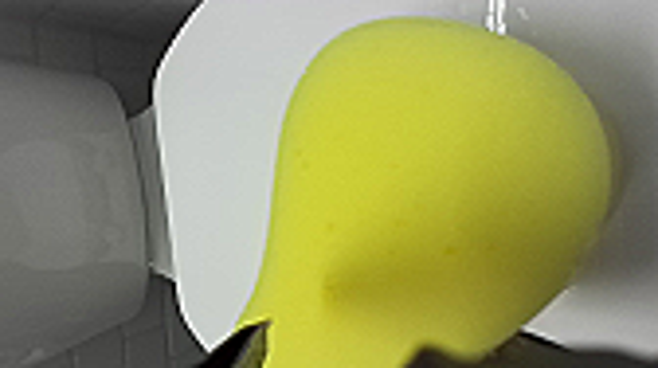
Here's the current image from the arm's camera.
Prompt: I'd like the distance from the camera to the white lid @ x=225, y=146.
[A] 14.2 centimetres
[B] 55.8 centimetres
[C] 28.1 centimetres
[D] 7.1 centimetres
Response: C

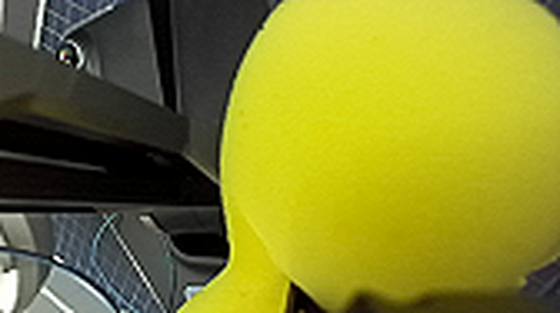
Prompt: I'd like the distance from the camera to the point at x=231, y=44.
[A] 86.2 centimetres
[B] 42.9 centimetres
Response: B

